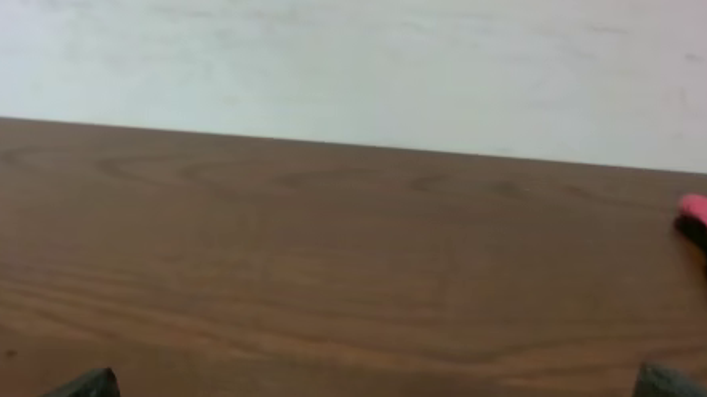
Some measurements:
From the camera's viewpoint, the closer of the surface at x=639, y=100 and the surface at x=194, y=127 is the surface at x=639, y=100.
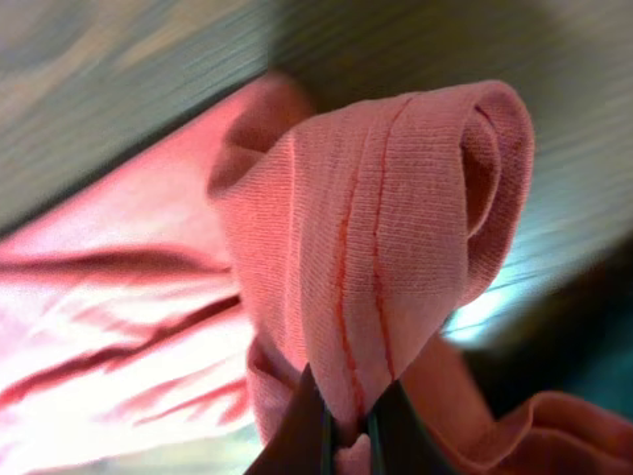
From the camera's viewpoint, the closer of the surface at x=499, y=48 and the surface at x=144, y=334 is the surface at x=499, y=48.
